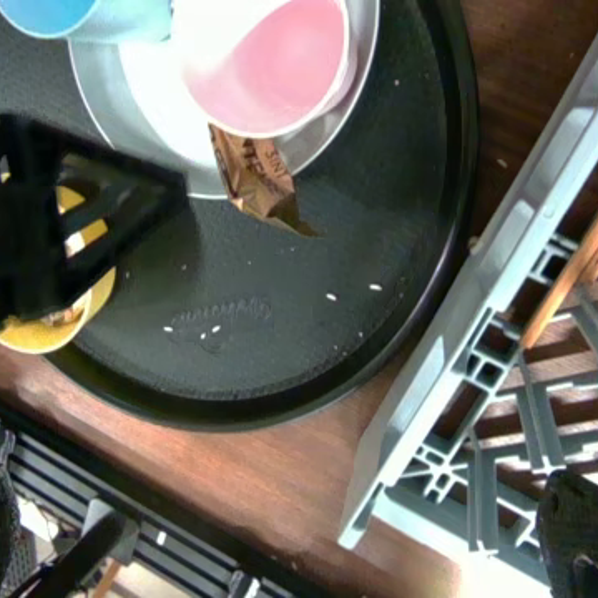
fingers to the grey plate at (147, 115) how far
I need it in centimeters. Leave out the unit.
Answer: 30.0
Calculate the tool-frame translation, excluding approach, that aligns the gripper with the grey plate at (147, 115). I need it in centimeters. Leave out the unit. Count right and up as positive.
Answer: (-8.0, 3.4)
